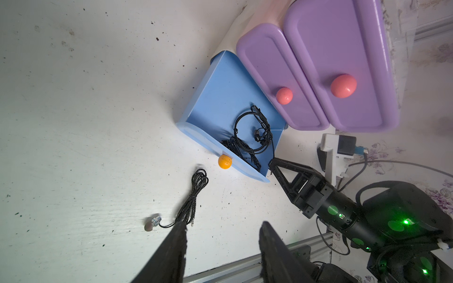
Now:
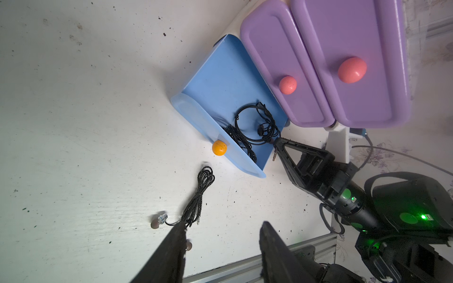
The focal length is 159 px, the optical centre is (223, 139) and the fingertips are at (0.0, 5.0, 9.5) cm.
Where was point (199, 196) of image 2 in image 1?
[193, 199]
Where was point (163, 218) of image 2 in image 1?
[157, 220]
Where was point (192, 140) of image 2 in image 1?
[187, 143]
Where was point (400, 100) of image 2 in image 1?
[389, 109]
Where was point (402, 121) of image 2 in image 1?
[392, 126]
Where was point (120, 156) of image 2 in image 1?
[113, 159]
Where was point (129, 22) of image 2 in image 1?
[121, 27]
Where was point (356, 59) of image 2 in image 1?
[347, 76]
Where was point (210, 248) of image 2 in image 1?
[205, 250]
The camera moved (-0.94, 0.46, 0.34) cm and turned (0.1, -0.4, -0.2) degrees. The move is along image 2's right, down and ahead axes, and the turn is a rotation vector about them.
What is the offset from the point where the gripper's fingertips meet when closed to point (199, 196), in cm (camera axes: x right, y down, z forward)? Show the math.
Match in image 1: (193, 199)
Lens distortion: small
Corrected for the turn = (193, 199) rotated by (-0.1, 0.4, 0.2) degrees = (194, 199)
Parallax in x = 194 − 199 = -5 px, too small to triangulate
Estimated depth ≈ 26.5 cm
Right of the camera ≈ -4.0 cm
Down from the camera ≈ 9.0 cm
Offset = (right, down, depth) − fingertips = (-4.0, 9.0, 26.5) − (0.0, 5.0, 9.5) = (-4.0, 4.0, 17.0) cm
Between the fingers? no
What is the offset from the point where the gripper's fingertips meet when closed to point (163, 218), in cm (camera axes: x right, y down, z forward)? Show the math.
Match in image 1: (157, 220)
Lens distortion: small
Corrected for the turn = (157, 220) rotated by (-0.1, 0.4, 0.2) degrees = (158, 220)
Parallax in x = 158 − 163 = -5 px, too small to triangulate
Estimated depth ≈ 23.6 cm
Right of the camera ≈ -8.9 cm
Down from the camera ≈ 11.0 cm
Offset = (right, down, depth) − fingertips = (-8.9, 11.0, 23.6) − (0.0, 5.0, 9.5) = (-8.9, 6.0, 14.1) cm
Between the fingers? no
